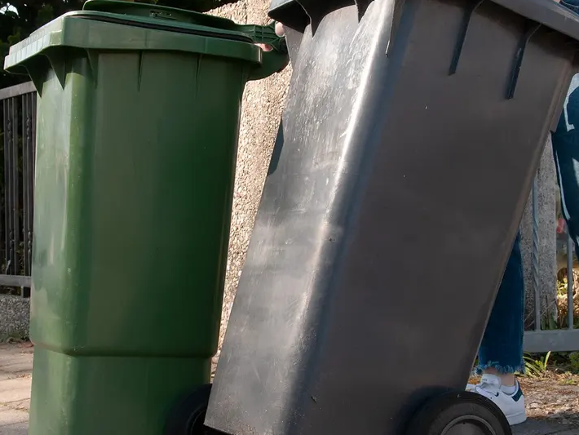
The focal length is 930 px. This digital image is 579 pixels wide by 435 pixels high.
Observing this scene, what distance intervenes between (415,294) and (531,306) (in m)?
2.14

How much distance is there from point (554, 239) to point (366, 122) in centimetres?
235

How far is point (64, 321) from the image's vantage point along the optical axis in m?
2.55

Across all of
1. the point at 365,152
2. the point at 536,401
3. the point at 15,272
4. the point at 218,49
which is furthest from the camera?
the point at 15,272

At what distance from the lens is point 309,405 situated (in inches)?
84.5

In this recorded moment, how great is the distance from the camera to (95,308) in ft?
8.27

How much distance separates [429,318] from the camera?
2.27 m

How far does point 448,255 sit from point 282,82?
2.19m

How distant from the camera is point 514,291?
318 centimetres

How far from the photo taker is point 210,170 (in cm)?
264

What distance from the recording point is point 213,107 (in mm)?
2637

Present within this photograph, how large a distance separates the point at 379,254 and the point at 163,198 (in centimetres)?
68

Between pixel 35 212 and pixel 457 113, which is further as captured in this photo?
pixel 35 212

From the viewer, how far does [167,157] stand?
2.57 metres

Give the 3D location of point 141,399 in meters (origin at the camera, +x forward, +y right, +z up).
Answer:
(2.57, -0.41, -0.50)

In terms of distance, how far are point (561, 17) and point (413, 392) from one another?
3.29 ft

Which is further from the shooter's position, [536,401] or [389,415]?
[536,401]

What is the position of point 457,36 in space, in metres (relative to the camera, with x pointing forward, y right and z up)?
(2.28, 0.41, 0.44)

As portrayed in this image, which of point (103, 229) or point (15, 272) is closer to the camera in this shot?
point (103, 229)

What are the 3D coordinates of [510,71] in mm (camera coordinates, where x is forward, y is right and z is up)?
(2349, 553, 366)

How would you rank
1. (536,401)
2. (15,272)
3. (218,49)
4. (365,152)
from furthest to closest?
(15,272), (536,401), (218,49), (365,152)

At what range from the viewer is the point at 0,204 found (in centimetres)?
694

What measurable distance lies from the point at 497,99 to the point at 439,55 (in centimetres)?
20
